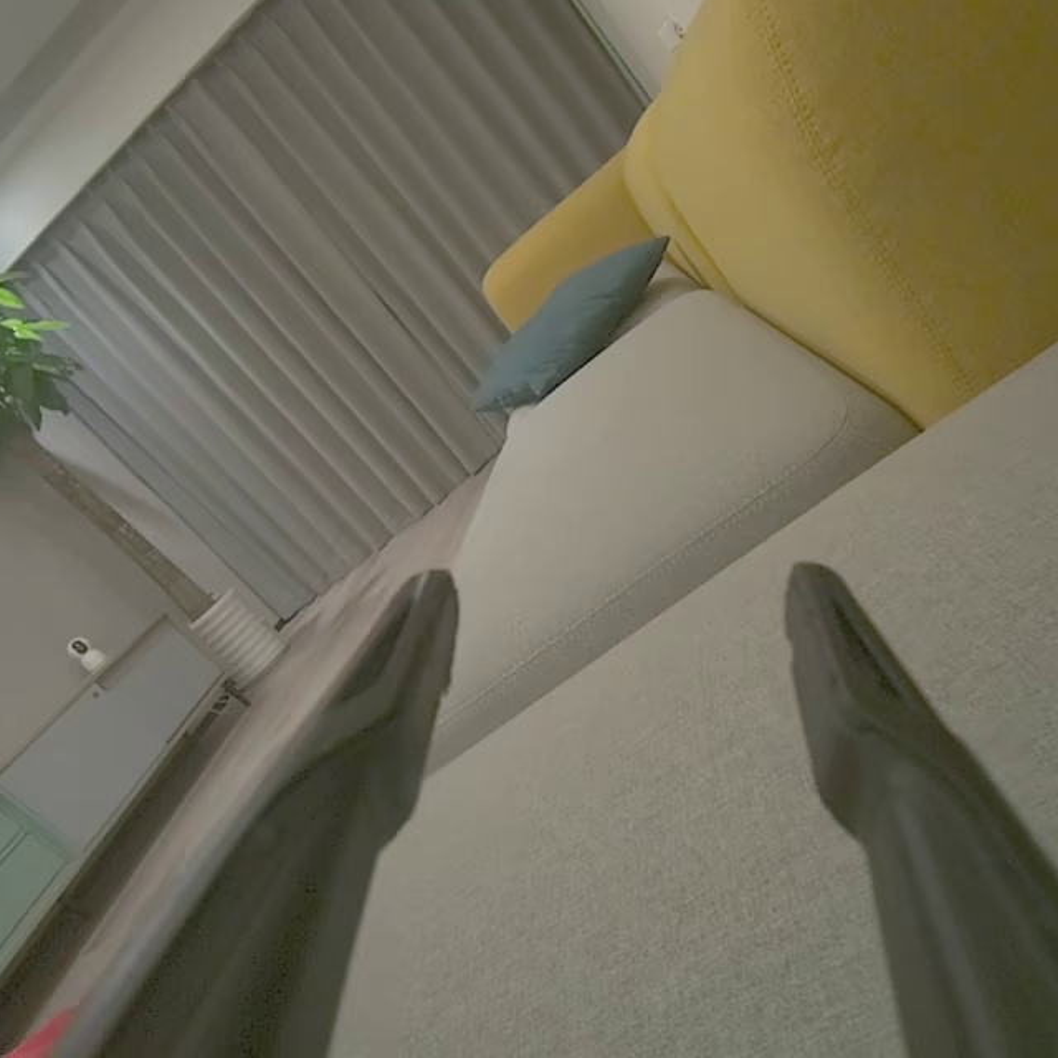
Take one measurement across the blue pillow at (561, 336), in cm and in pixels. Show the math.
Physical size ≈ 50.6 cm
Endpoints: (495, 408), (650, 241)
Apparent size = √((650 - 495)² + (408 - 241)²) = 228 px
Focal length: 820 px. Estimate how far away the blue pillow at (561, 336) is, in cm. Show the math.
Distance = focal length · physical size / apparent size = 820 · 50.6 / 228 = 182.0 cm
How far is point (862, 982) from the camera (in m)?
0.226
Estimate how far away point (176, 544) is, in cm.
390.1
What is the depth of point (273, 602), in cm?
418.9
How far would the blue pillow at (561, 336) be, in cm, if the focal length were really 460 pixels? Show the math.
Distance = focal length · physical size / apparent size = 460 · 50.6 / 228 = 102.1 cm
